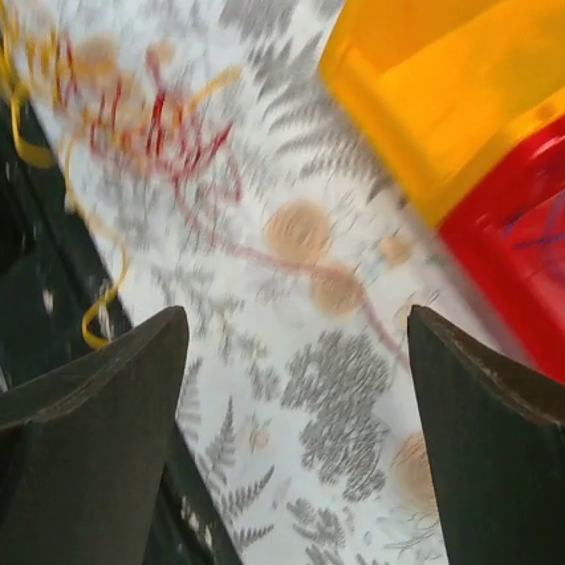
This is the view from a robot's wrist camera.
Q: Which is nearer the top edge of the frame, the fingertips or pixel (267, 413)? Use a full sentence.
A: The fingertips are nearer the top of the frame than pixel (267, 413).
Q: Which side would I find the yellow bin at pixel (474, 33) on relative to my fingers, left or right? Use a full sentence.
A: Measured against the claw, the yellow bin at pixel (474, 33) lies right.
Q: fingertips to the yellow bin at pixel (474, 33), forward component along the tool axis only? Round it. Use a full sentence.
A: The forward distance from the fingertips along the gripper's axis to the yellow bin at pixel (474, 33) is 23 centimeters.
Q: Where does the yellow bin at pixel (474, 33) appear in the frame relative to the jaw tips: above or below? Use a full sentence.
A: The yellow bin at pixel (474, 33) appears above the jaw tips in the frame.
